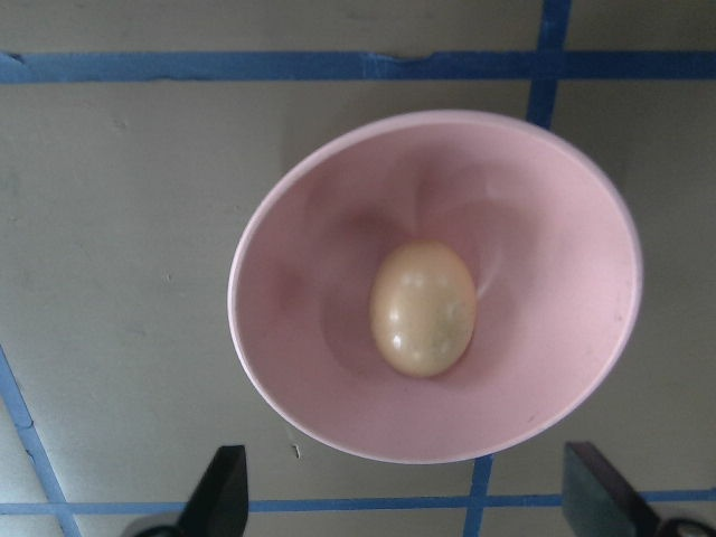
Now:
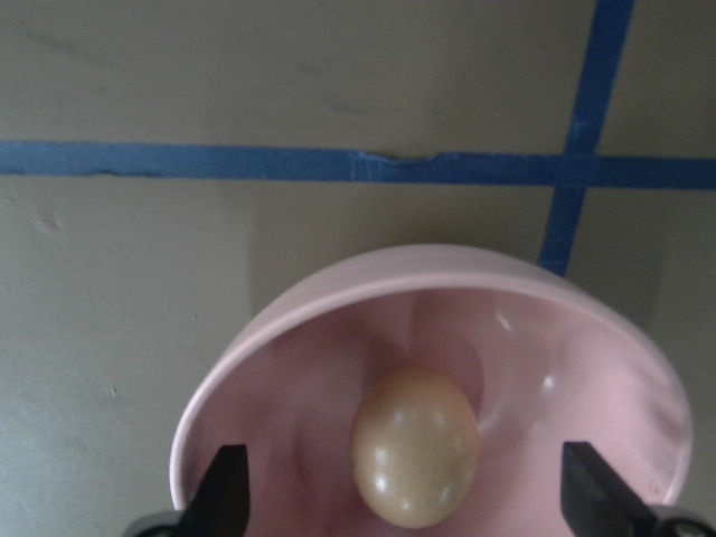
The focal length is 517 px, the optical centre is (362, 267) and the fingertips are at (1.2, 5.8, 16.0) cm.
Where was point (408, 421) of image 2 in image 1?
[414, 282]
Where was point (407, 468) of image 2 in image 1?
[414, 322]
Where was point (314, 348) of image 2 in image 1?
[336, 229]
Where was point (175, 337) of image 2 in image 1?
[220, 226]
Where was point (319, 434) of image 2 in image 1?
[342, 307]
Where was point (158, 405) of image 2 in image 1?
[206, 291]
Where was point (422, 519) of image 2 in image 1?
[428, 370]
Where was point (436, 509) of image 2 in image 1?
[439, 360]
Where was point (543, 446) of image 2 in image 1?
[531, 311]
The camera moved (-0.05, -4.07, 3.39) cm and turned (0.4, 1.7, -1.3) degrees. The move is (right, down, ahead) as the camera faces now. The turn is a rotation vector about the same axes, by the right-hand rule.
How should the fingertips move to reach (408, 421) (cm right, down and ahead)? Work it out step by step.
Same point in image 1: (414, 282)
Lens distortion: small
Without the rotation = (414, 282) rotated by (-0.4, -1.7, 1.3) degrees = (398, 287)
Parallax in y = 287 - 421 = -134 px
Pixels from centre = 287 - 267 = 20 px
Depth = (focal length * move down - pixels from centre * move ahead) / parallax = (517 * (-4.07) - 20 * 3.39) / (-134) = (-2104.19 - 67.8) / (-134) = -2171.99 / (-134) = 16.2 cm
Right of the camera = (x - centre x) * depth / focal length = (408 - 362) * 16.2 / 517 = 1.4 cm
Down from the camera = (y - centre y) * depth / focal length = (421 - 267) * 16.2 / 517 = 4.8 cm
Offset = (right, down, depth) - fingertips = (1.4, 4.8, 16.2) - (1.2, 5.8, 16.0) = (0.2, -1.0, 0.2) cm
Would closing now pinch that exact spot? yes
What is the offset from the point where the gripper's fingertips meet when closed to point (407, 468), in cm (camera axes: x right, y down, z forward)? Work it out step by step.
Same point in image 1: (414, 322)
Lens distortion: small
Without the rotation = (414, 322) rotated by (-0.4, -1.7, 1.3) degrees = (397, 327)
Parallax in y = 327 - 468 = -141 px
Pixels from centre = 327 - 267 = 60 px
Depth = (focal length * move down - pixels from centre * move ahead) / parallax = (517 * (-4.07) - 60 * 3.39) / (-141) = (-2104.19 - 203.4) / (-141) = -2307.59 / (-141) = 16.4 cm
Right of the camera = (x - centre x) * depth / focal length = (407 - 362) * 16.4 / 517 = 1.4 cm
Down from the camera = (y - centre y) * depth / focal length = (468 - 267) * 16.4 / 517 = 6.4 cm
Offset = (right, down, depth) - fingertips = (1.4, 6.4, 16.4) - (1.2, 5.8, 16.0) = (0.2, 0.6, 0.4) cm
Would closing now pinch that exact spot? yes
